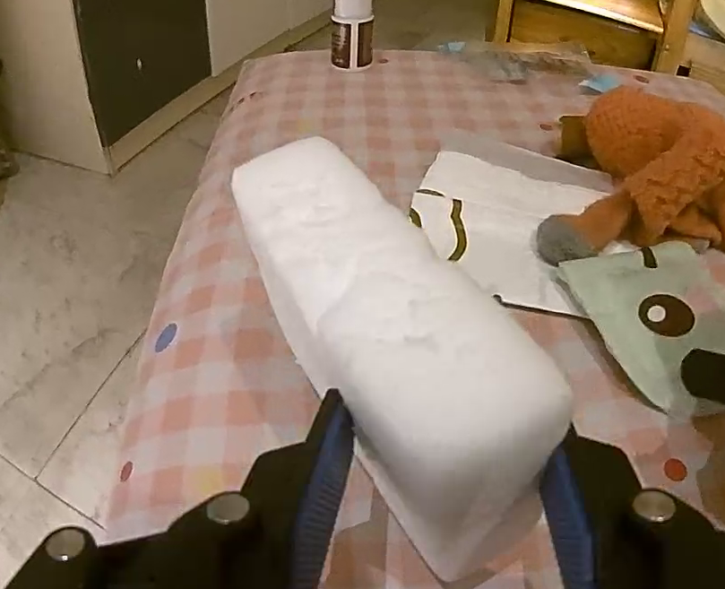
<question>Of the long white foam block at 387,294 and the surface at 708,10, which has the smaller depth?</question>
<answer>The long white foam block at 387,294</answer>
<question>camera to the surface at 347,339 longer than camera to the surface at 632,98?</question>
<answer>No</answer>
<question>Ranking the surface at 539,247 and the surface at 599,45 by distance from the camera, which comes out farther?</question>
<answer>The surface at 599,45</answer>
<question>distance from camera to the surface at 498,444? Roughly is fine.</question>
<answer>Around 9 centimetres</answer>
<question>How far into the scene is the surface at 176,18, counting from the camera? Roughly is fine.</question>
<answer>Around 106 centimetres</answer>
